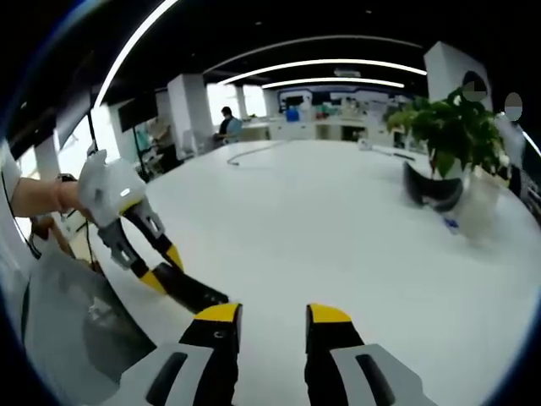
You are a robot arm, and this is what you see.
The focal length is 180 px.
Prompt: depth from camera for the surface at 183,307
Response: 19.8 cm

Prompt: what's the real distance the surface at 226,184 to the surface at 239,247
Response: 30.4 cm

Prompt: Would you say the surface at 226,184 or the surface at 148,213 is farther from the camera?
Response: the surface at 226,184

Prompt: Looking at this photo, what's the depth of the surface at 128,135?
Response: 230.1 cm

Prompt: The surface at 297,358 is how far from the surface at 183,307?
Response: 15.8 cm

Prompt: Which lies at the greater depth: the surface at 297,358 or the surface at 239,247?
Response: the surface at 239,247

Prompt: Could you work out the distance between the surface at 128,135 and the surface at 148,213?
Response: 361.3 cm

